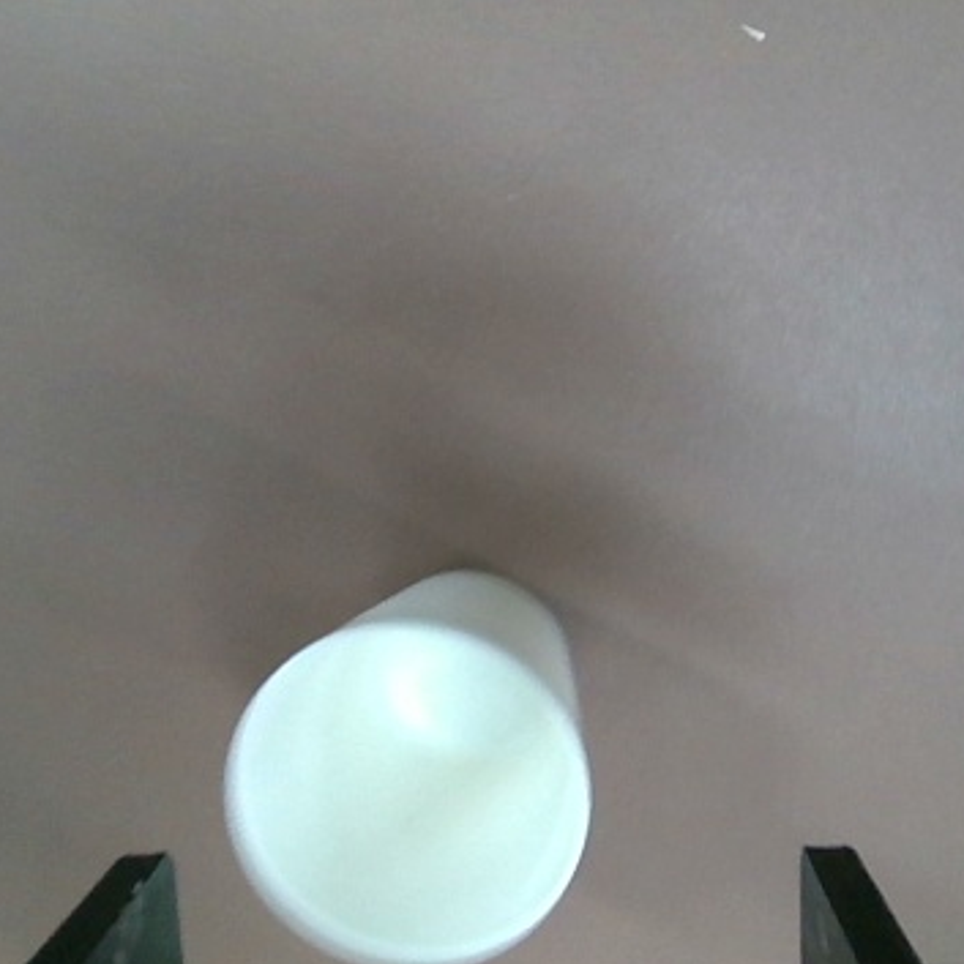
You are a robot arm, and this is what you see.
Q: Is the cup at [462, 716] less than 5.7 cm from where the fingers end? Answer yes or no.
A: no
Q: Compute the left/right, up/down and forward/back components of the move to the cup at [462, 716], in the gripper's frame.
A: left 1.5 cm, down 2.1 cm, forward 13.1 cm
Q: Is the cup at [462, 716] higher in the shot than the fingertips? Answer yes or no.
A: yes
